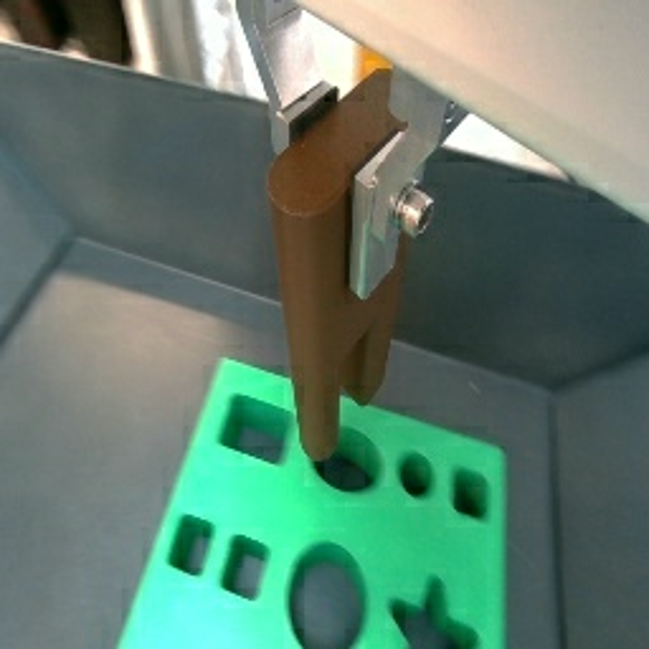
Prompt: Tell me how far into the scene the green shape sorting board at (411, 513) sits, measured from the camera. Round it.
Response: 28 cm

